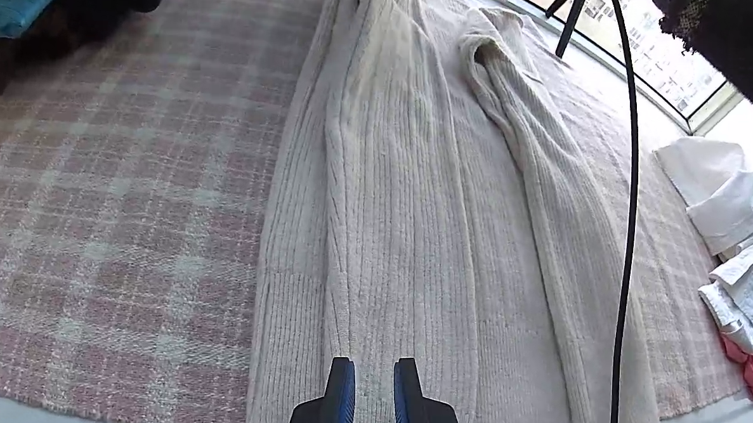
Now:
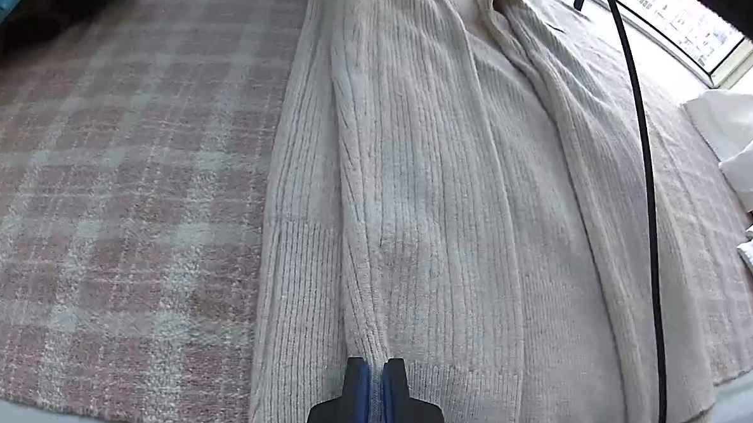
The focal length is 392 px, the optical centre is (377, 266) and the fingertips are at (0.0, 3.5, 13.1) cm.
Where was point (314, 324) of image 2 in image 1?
[297, 364]
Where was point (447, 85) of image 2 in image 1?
[427, 145]
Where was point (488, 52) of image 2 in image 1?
[466, 107]
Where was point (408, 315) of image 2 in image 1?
[377, 360]
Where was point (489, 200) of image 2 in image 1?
[454, 258]
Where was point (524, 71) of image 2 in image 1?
[498, 125]
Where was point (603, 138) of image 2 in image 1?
[566, 191]
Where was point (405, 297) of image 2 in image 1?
[375, 343]
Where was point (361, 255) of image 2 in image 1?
[342, 302]
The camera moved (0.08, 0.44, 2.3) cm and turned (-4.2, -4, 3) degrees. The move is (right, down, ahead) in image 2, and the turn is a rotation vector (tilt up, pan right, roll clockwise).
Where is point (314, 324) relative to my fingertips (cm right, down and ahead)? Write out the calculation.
Same point in image 1: (297, 364)
Lens distortion: too large to triangulate
Estimated depth ≈ 13.4 cm
Right of the camera = (x − centre x) × depth / focal length = (314 − 377) × 13.4 / 392 = -2.2 cm
Down from the camera = (y − centre y) × depth / focal length = (324 − 266) × 13.4 / 392 = 2.0 cm
Offset = (right, down, depth) − fingertips = (-2.2, 2.0, 13.4) − (0.0, 3.5, 13.1) = (-2.2, -1.5, 0.3) cm
Between the fingers? maybe
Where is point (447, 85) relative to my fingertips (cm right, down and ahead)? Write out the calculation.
Same point in image 1: (427, 145)
Lens distortion: too large to triangulate
Estimated depth ≈ 20.3 cm
Right of the camera ≈ 4.0 cm
Down from the camera ≈ -10.3 cm
Offset = (right, down, depth) − fingertips = (4.0, -10.3, 20.3) − (0.0, 3.5, 13.1) = (4.0, -13.8, 7.2) cm
Between the fingers? no
